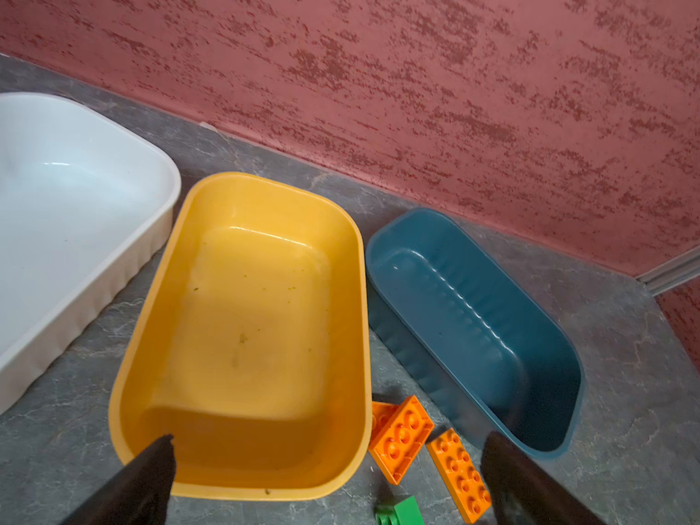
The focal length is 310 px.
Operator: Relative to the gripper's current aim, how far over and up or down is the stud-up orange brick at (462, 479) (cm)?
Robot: 12.2 centimetres right; 18.9 centimetres down.
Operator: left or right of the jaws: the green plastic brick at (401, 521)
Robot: Right.
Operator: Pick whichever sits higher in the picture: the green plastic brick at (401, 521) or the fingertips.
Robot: The fingertips.
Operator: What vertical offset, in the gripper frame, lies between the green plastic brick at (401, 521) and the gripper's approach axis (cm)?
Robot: 16.2 centimetres down.
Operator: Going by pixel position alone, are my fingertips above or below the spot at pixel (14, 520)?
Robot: Above.
